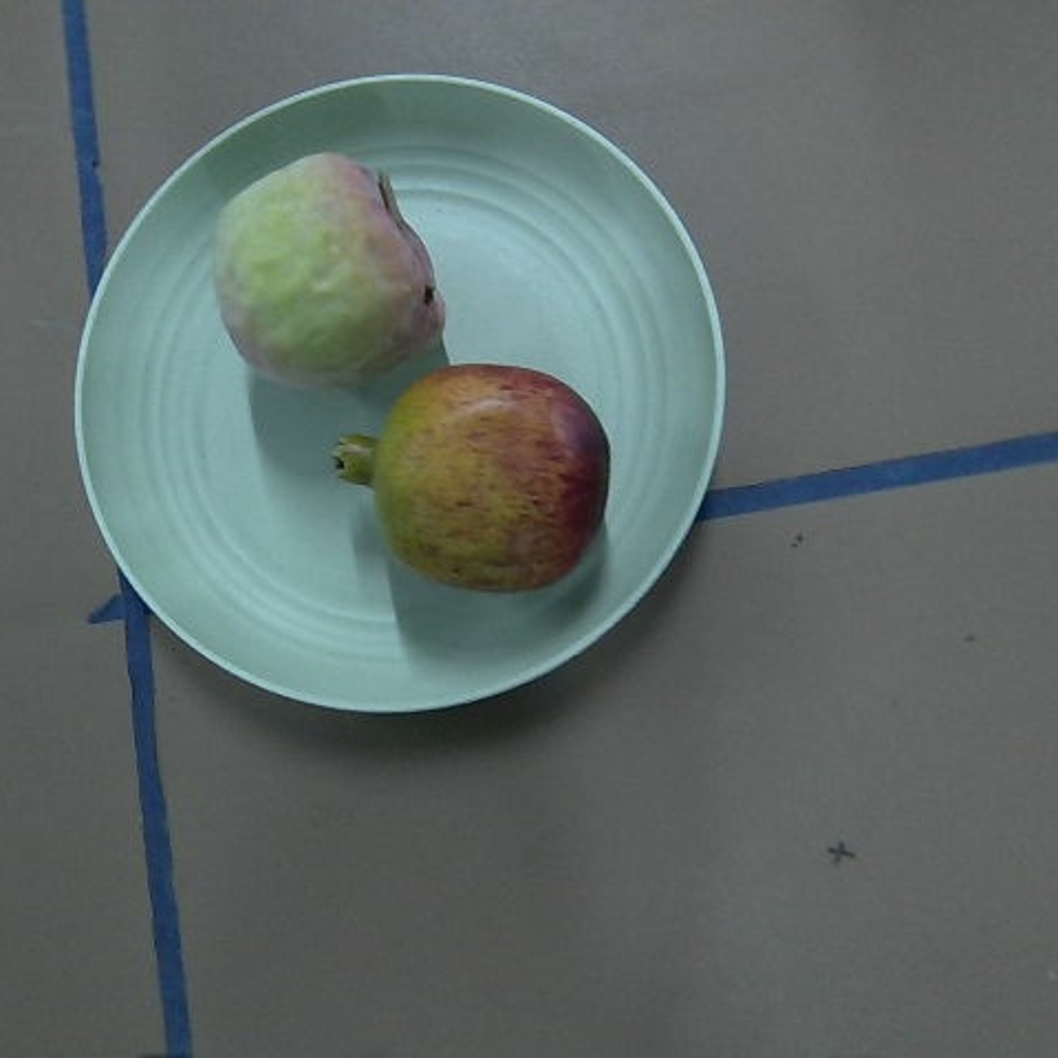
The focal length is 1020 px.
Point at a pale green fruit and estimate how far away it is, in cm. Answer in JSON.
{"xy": [325, 276], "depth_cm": 30.3}
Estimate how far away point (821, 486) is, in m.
0.361
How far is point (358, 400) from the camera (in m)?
0.382
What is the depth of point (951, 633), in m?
0.350
